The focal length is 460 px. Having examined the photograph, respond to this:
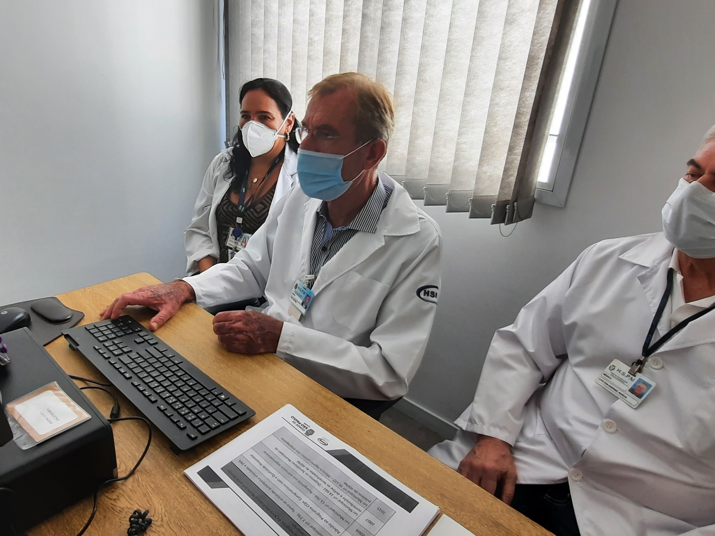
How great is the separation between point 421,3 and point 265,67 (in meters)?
0.90

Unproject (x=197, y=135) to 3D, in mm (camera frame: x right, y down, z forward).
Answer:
(-910, -747, 2501)

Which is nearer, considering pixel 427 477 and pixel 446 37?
pixel 427 477

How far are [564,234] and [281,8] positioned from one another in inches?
63.2

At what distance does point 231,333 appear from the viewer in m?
1.08

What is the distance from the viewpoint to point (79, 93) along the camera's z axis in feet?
6.54

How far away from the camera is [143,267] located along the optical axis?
2.52 meters

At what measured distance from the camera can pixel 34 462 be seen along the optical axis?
1.94ft

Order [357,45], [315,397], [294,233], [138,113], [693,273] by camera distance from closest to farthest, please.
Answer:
[315,397]
[693,273]
[294,233]
[357,45]
[138,113]

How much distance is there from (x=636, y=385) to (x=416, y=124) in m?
1.13

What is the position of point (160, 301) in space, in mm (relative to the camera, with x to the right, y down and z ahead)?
(-542, 90, 1203)

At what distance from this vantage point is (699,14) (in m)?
1.28

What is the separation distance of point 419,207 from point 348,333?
62cm

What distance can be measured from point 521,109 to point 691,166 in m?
0.52

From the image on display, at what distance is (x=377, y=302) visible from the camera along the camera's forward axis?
1270 mm

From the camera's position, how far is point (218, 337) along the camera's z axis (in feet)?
3.59

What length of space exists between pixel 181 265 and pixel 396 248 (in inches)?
73.4

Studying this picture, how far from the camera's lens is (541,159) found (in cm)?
157

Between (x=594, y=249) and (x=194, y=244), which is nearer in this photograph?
(x=594, y=249)

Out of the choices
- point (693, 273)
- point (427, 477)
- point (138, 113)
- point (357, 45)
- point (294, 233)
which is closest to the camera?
point (427, 477)

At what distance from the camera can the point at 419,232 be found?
129 cm

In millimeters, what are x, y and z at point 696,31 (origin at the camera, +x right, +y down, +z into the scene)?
(897, -633, 1288)

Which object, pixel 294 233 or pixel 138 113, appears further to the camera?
pixel 138 113
